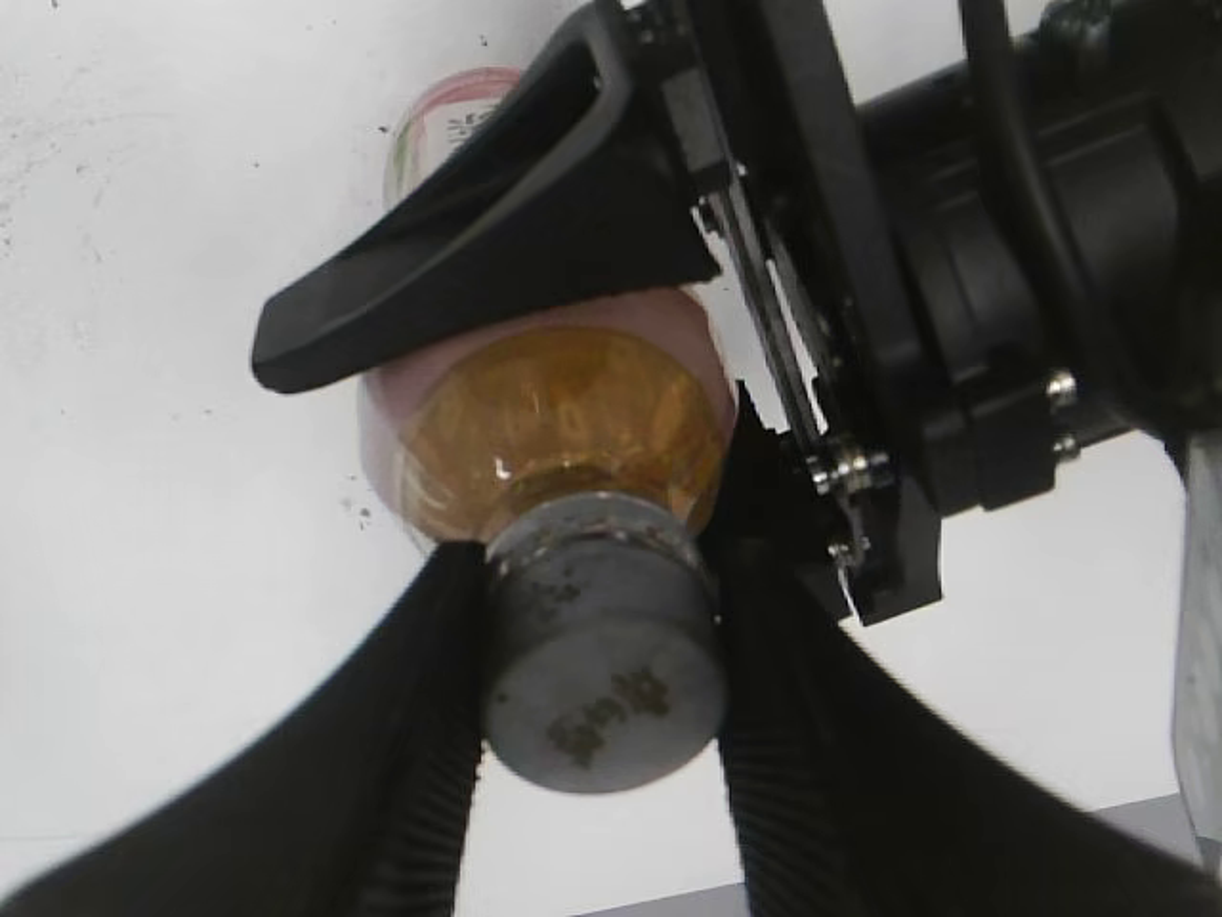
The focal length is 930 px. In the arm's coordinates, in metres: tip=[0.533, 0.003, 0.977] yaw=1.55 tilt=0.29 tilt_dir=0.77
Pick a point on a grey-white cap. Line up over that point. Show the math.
Grey-white cap: at (606, 671)
Where the gripper would land: (606, 619)
Offset right in the image ≈ -0.004 m
Offset up in the image ≈ 0.013 m, ignoring height (the point only appears below the landing spot because of the viewpoint)
Image right, in the arm's axes = (cos(yaw), sin(yaw)) = (cos(1.55), sin(1.55)) = (0.021, 1.000)
Image up, in the arm's axes = (-sin(yaw), cos(yaw)) = (-1.000, 0.021)
Move = offset right × image right + offset up × image up = -0.004 × (0.021, 1.000) + 0.013 × (-1.000, 0.021) = (-0.013, -0.004) m
Target = tip + move = (0.533, 0.003) + (-0.013, -0.004) = (0.520, -0.001) m
Distance to move = √((-0.013)² + (-0.004)²) = 0.014 m
Lined up before the move (within 0.02 m)? 0.014 < 0.02, so yes
